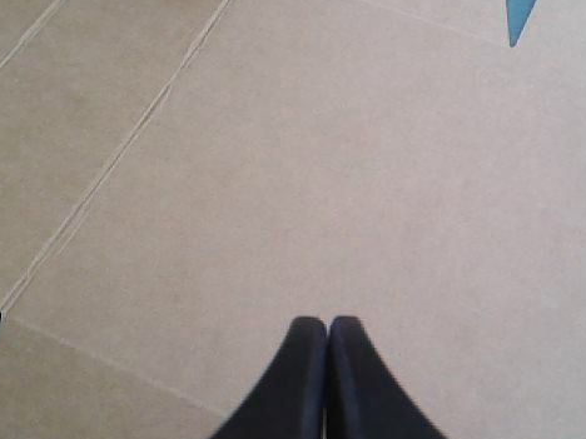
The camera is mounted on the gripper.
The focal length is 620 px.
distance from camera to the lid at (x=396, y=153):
14.0 inches.
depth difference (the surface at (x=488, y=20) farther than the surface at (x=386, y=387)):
12.3 inches.
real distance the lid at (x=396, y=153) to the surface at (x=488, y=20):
5.0 inches.
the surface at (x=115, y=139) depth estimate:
14.1 inches.
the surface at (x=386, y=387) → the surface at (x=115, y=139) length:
11.8 inches.
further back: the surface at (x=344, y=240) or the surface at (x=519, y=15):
The surface at (x=519, y=15).
